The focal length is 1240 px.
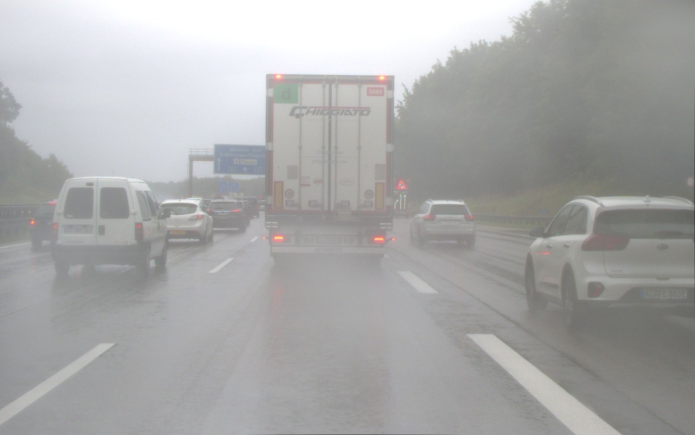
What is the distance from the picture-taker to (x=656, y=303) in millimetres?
12526

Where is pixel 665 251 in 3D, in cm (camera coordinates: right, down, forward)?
(325, 38, 1256)

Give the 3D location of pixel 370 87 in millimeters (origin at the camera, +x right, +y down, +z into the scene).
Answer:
(506, -2495, 24839)

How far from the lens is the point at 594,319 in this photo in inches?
498

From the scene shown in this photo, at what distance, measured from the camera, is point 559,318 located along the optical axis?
12684 mm

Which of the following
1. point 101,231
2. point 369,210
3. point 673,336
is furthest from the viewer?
point 369,210

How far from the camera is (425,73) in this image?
24749 mm

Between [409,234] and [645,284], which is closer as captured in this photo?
[645,284]

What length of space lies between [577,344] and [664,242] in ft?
4.42

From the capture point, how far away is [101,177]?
23111mm

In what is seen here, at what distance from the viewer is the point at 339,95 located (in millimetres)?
24844

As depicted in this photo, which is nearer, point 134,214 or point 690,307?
point 690,307

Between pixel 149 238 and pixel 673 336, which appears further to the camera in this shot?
pixel 149 238

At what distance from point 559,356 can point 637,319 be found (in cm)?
87

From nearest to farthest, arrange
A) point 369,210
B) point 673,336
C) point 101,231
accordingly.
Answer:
point 673,336
point 101,231
point 369,210

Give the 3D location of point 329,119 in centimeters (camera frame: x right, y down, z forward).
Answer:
(-30, -186, 2482)

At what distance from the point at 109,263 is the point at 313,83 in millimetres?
5402

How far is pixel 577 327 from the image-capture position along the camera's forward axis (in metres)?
12.5

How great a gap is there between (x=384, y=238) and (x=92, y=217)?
5.86 m

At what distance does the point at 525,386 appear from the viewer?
1039 cm

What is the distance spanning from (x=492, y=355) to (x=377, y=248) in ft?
42.0

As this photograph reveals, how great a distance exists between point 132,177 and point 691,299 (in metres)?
13.0

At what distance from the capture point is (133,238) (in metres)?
23.0
